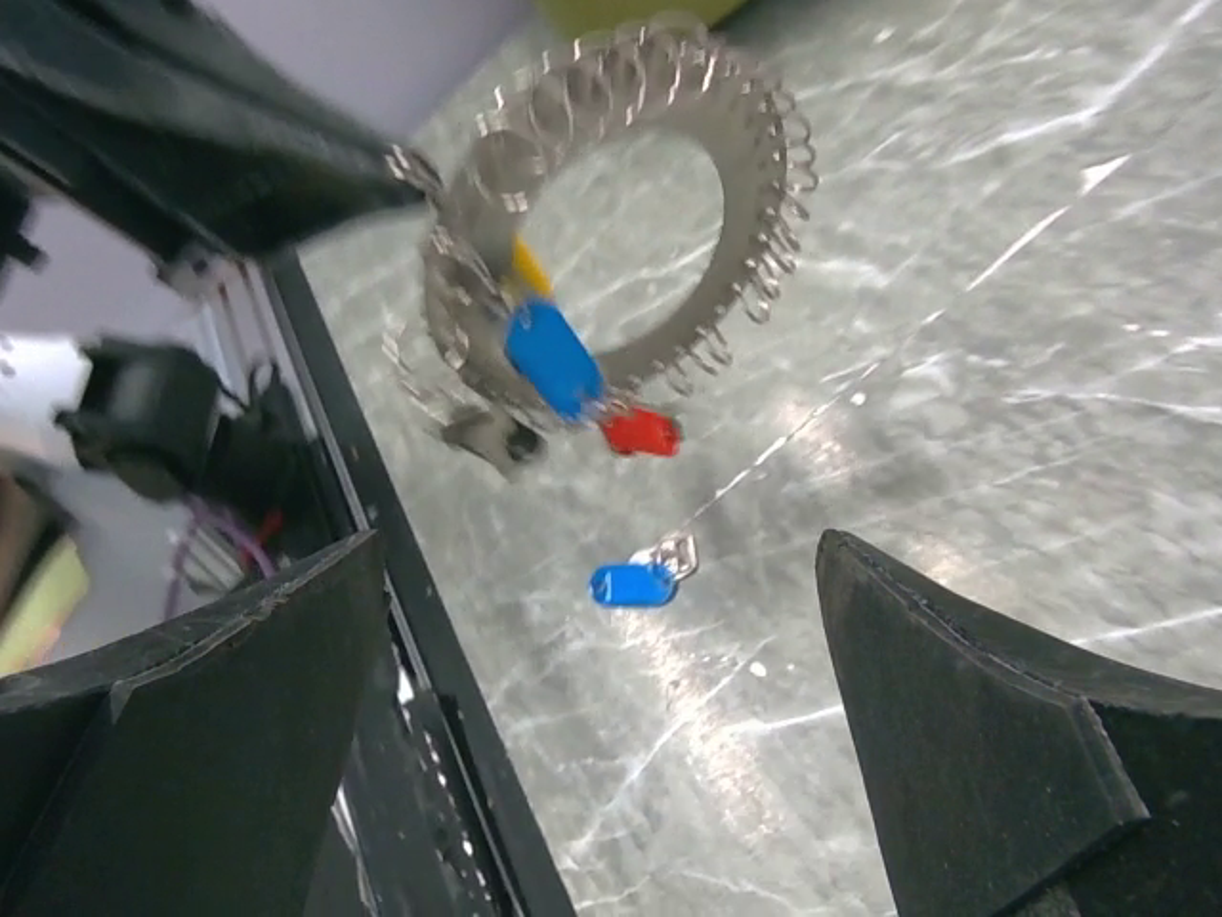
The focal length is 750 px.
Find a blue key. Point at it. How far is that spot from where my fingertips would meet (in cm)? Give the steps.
Where the fingertips would meet: pixel (598, 548), depth ~ 14.9 cm
Blue key: pixel (545, 348), depth ~ 21.5 cm
Forward = object depth - fingertip depth = 21.5 - 14.9 = 6.6 cm
Right of the fingertips ~ -1.8 cm
Down from the fingertips ~ -4.9 cm
Distance = sqrt(forward**2 + right**2 + down**2) = sqrt(6.6**2 + (-1.8)**2 + (-4.9)**2) = 8.4 cm
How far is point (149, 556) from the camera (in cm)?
60.3
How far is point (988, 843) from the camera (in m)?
0.080
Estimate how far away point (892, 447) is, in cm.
35.9
